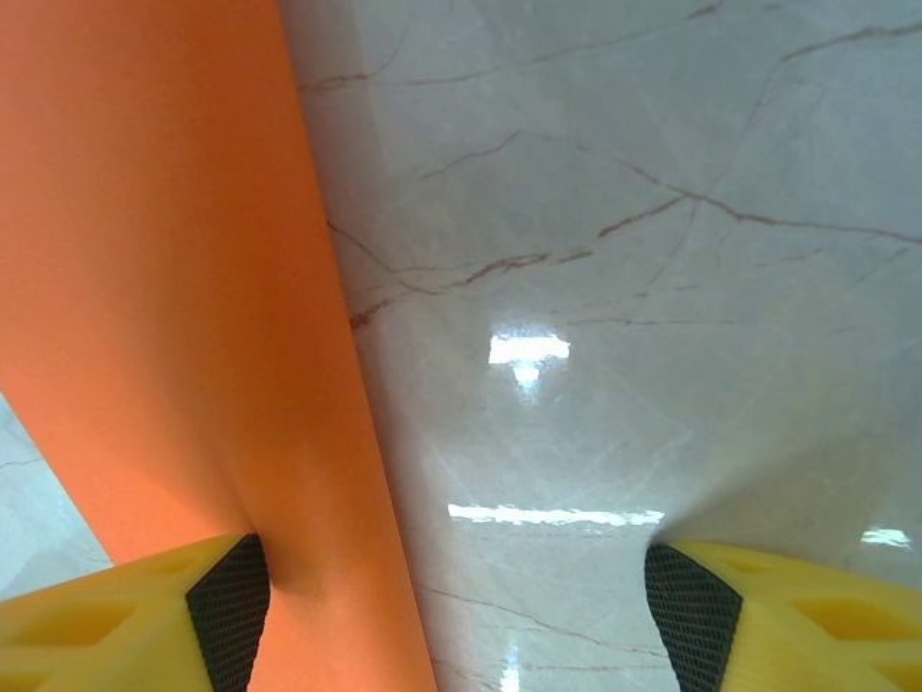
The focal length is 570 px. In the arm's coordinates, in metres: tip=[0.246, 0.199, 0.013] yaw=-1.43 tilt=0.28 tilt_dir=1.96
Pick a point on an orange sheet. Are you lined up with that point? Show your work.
Orange sheet: pixel (180, 371)
Where the gripper would land: (473, 530)
Gap right in the image ≈ -0.048 m
Gap up in the image ≈ 0.028 m
Image right, in the arm's axes = (cos(yaw), sin(yaw)) = (cos(-1.43), sin(-1.43)) = (0.140, -0.990)
Image up, in the arm's axes = (-sin(yaw), cos(yaw)) = (0.990, 0.140)
Move = gap right × image right + gap up × image up = -0.048 × (0.140, -0.990) + 0.028 × (0.990, 0.140) = (0.021, 0.051) m
Goal = tip + move = (0.246, 0.199) + (0.021, 0.051) = (0.267, 0.250) m
Distance to move = √(0.021² + 0.051²) = 0.055 m
Lined up (within 0.02 m)? 0.055 ≥ 0.02, so no
